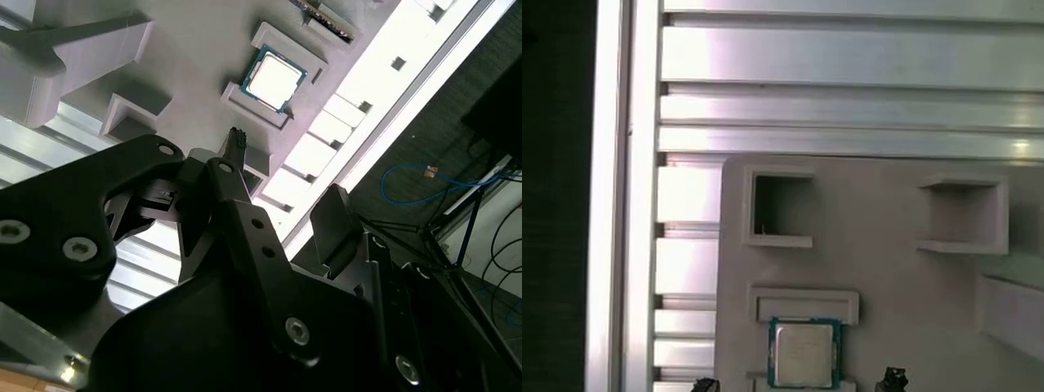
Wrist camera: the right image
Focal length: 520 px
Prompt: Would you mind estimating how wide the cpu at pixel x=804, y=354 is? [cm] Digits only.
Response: 3.8

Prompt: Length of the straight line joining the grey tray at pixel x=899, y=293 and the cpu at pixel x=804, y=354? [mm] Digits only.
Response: 62

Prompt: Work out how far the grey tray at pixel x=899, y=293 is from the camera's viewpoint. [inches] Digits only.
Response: 11.1

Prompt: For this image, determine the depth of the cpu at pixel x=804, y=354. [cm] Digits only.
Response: 26.7

